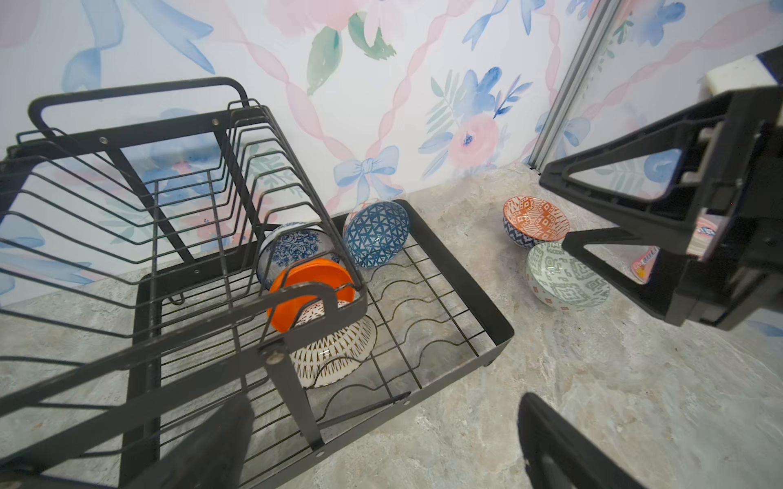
The approach depth from the fingertips to the blue-white floral bowl at (303, 243) is about 33.3 centimeters.
The horizontal offset in the image from the tool tip to the blue geometric bowl at (379, 226) is 0.5 centimeters left.
The lateral move that lines the hand up with the blue-white floral bowl at (303, 243) is 12.5 centimeters left.
